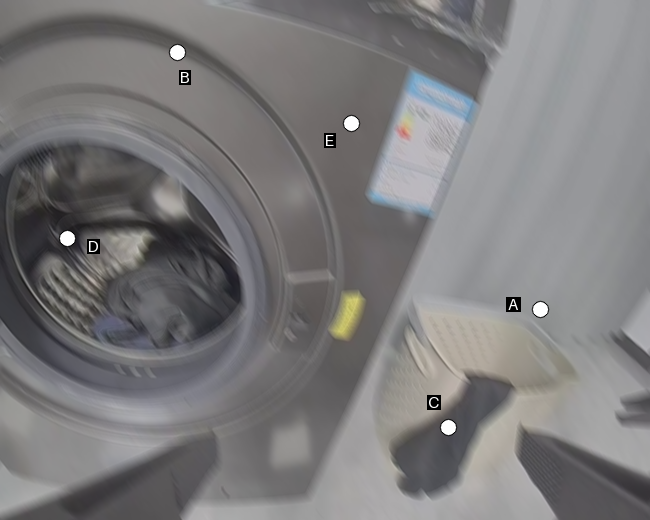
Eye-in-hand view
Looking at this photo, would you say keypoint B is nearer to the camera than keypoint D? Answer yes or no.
yes
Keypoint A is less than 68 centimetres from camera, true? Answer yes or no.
no
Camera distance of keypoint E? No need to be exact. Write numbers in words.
twenty-four centimetres
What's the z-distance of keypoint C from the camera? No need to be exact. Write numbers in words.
forty-eight centimetres
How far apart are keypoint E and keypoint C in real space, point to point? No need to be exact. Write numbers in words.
fifty centimetres
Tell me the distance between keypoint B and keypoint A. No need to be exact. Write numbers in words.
one hundred forty-one centimetres
